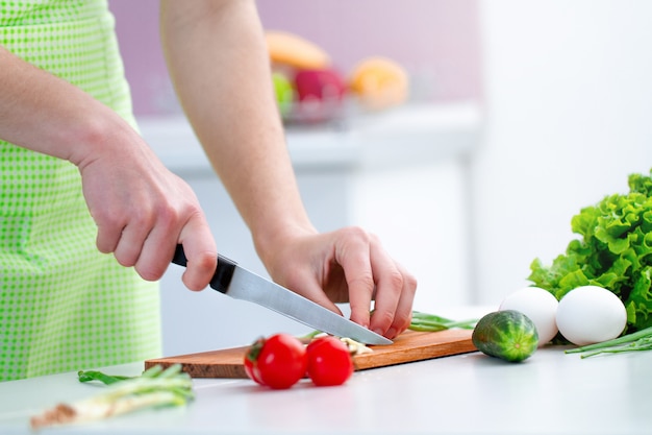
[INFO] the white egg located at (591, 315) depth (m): 1.22
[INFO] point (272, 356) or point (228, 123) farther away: point (228, 123)
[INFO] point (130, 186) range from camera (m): 1.14
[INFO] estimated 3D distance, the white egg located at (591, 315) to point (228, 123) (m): 0.42
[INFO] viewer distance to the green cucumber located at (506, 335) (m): 1.16
